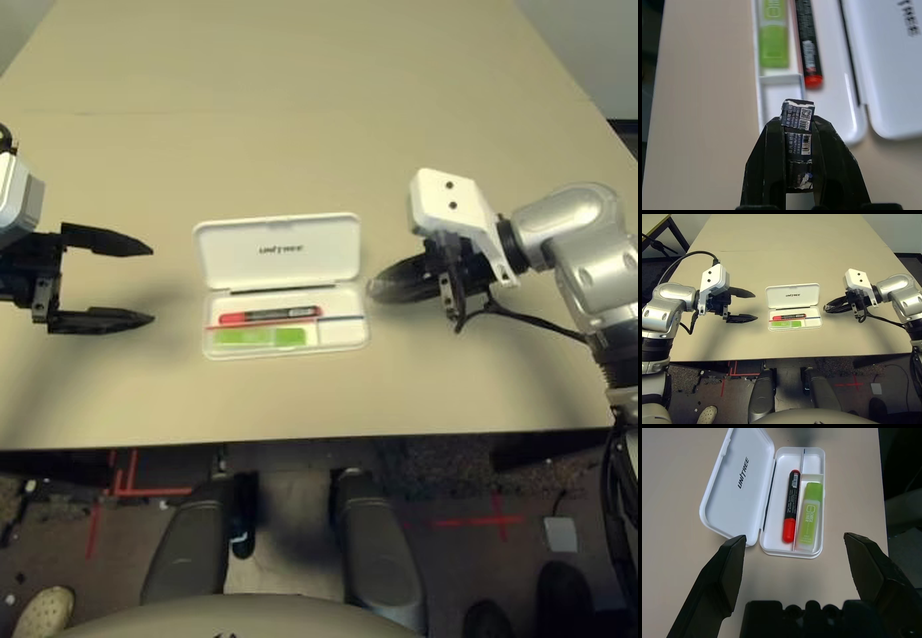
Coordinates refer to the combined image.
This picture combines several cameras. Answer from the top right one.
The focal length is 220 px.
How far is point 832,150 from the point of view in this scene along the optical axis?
0.092m

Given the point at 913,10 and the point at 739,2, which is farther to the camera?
the point at 739,2

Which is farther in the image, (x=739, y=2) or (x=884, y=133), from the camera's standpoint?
(x=739, y=2)

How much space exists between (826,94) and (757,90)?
2.41 inches

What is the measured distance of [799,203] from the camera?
172 mm

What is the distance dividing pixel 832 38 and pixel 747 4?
3.65 inches

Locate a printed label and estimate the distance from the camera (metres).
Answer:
(797, 121), 0.111 metres

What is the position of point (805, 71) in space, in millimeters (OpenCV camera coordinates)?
(20, -29, 191)

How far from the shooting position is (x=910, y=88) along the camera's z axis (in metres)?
0.154

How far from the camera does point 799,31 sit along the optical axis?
205mm

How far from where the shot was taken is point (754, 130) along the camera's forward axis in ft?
0.616

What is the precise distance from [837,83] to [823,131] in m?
0.105

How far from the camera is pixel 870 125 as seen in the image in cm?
19.0

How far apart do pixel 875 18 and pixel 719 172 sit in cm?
18.4

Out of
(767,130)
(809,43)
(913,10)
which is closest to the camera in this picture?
(767,130)

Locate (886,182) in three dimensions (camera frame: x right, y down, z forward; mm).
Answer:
(85, 63, 178)

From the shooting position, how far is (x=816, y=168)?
0.096 m

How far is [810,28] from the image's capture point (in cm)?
20.1
